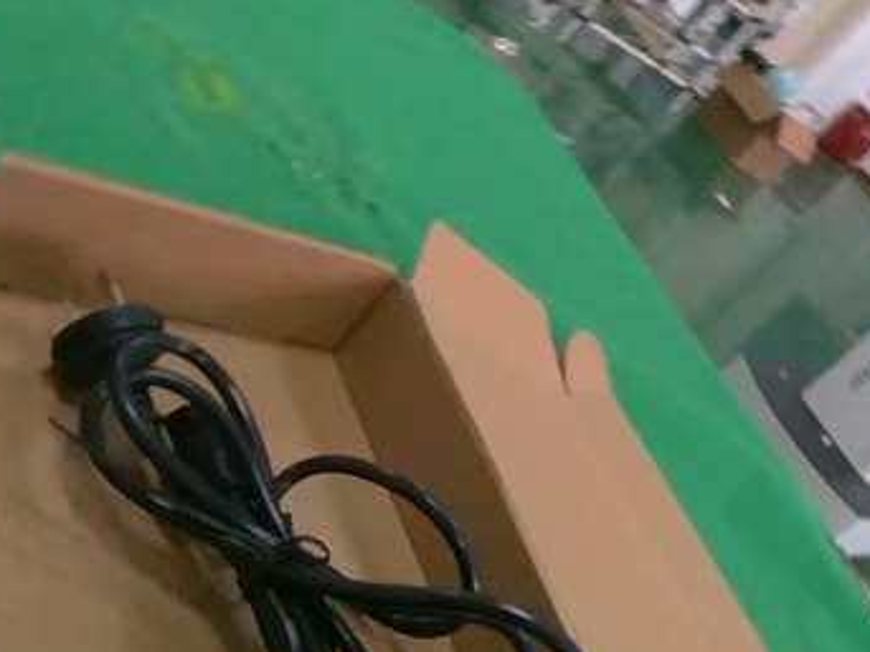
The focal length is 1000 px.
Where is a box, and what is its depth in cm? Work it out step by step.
Location: (764, 150)
Edge pixels: (718, 91), (790, 163)
Apparent span = sqrt((790 - 718)^2 + (163 - 91)^2) = 102 px
Actual span ≈ 56.7 cm
Depth = focal length * actual span / apparent span = 1000 * 56.7 / 102 = 555.9 cm
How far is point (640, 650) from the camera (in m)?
0.405
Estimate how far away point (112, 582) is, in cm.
30.3
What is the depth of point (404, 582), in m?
0.391
